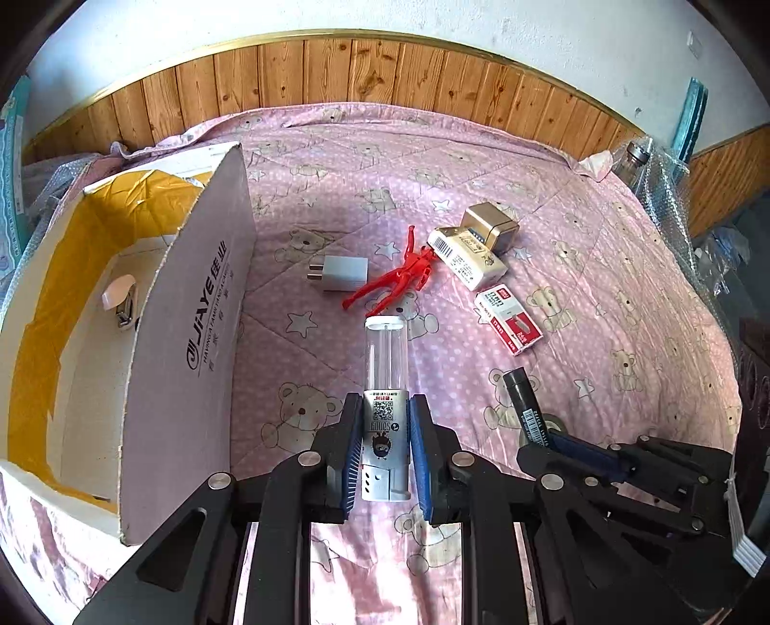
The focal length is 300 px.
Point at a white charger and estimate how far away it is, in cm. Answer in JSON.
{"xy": [340, 275], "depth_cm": 26.5}
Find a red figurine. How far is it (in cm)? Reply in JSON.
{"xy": [395, 284], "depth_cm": 28.8}
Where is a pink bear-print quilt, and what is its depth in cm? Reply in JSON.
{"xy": [602, 269], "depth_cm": 36.0}
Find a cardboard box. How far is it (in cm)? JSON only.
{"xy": [193, 337], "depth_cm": 14.9}
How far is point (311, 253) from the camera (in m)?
0.303
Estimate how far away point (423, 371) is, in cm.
24.2
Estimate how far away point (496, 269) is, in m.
0.286
